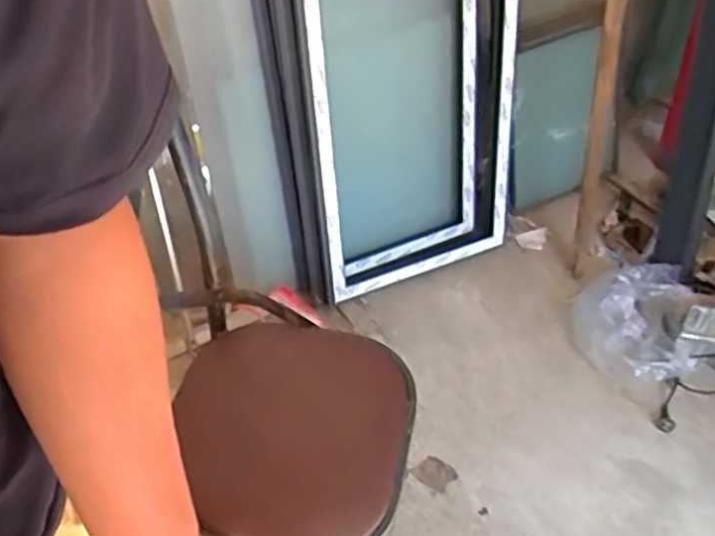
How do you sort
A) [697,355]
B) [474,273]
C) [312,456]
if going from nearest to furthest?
[312,456] → [697,355] → [474,273]

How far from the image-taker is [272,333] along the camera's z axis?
115.8cm

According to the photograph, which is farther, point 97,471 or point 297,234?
point 297,234

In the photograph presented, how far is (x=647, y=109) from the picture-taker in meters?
2.294

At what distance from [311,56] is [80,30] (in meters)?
1.187

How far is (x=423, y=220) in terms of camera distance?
187.1 cm

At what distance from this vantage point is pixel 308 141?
152.5 centimetres

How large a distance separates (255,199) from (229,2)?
0.463 metres

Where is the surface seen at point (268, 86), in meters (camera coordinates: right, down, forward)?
(-0.204, -0.405, 1.522)

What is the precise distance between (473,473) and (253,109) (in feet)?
3.155

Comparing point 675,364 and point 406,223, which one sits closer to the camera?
point 675,364

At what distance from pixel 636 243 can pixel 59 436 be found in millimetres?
1804

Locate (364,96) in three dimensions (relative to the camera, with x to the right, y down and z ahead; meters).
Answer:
(0.012, -0.447, 1.806)

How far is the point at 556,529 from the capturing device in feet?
4.637

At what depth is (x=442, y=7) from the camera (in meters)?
1.630

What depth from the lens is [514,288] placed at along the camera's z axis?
6.062 ft

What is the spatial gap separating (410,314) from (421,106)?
52.8 centimetres

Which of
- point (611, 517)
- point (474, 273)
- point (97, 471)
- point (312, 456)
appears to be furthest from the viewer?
point (474, 273)

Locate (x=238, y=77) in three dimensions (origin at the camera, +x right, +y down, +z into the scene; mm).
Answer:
(-277, -436, 1553)

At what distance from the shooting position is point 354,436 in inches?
40.83

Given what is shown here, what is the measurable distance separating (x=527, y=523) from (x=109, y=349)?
4.136ft

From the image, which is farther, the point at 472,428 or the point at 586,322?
the point at 586,322

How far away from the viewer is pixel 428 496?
1.441 meters
